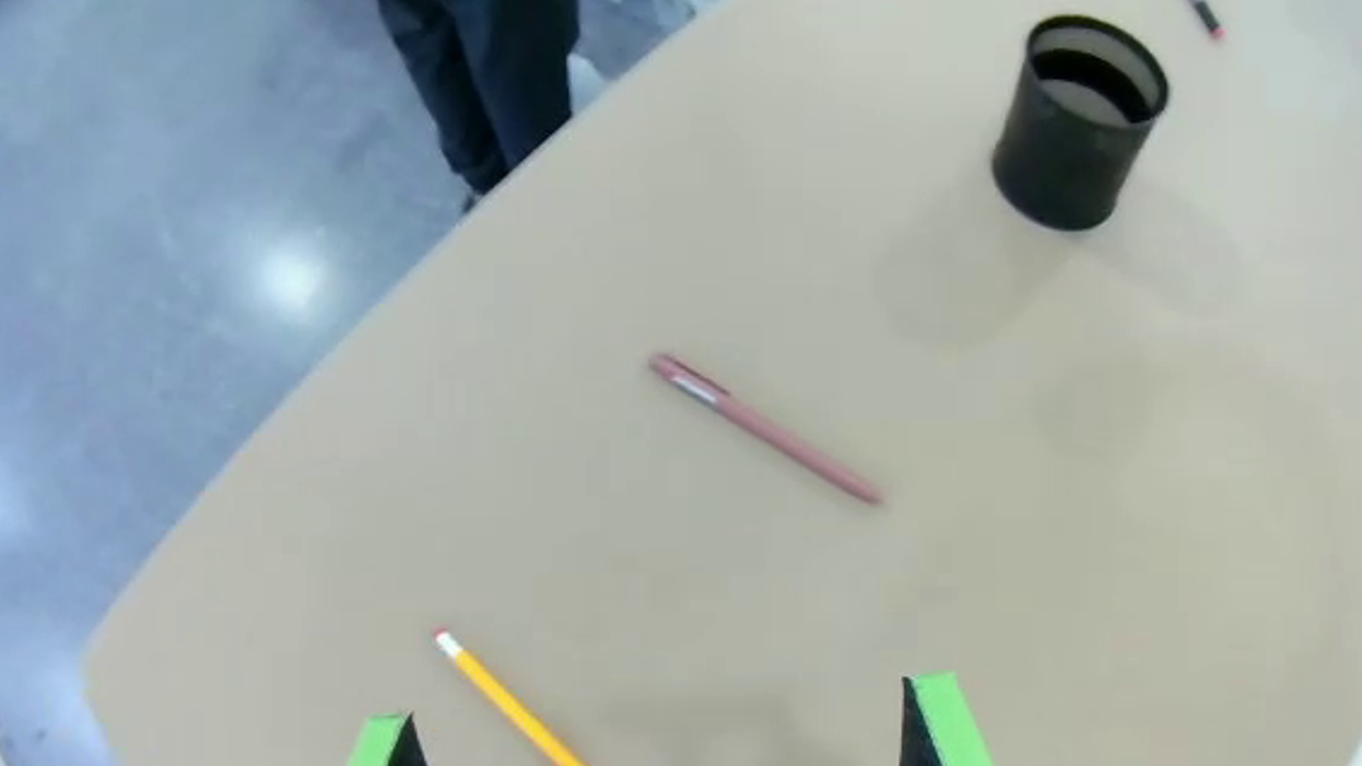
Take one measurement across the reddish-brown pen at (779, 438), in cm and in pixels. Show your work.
Real span ≈ 14.3 cm
Endpoints: (651, 357), (881, 503)
Span in the image = √((881 − 651)² + (503 − 357)²) = 272 px
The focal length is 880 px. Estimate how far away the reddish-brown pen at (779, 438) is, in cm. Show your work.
Depth = focal length × real span / span in the image = 880 × 14.3 / 272 = 46.3 cm
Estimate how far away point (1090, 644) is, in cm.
39.7
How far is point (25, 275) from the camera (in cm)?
179.7
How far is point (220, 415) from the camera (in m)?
1.574
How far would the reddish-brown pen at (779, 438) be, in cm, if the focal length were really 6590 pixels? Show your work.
Depth = focal length × real span / span in the image = 6590 × 14.3 / 272 = 346.5 cm
